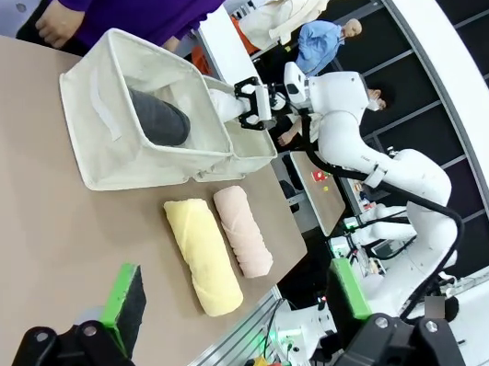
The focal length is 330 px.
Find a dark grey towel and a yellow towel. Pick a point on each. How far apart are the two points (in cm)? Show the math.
Dark grey towel: pixel (165, 125), depth ≈ 60.4 cm
Yellow towel: pixel (192, 222), depth ≈ 58.0 cm
Offset in the image plane ≈ 18.2 cm
Depth offset = 60.4 - 58.0 = 2.4 cm
Distance = sqrt(offset in the image plane^2 + depth offset^2) = sqrt(18.2^2 + 2.4^2) = 18.4 cm
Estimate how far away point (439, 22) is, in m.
3.09
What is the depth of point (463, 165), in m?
3.25
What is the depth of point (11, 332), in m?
0.28
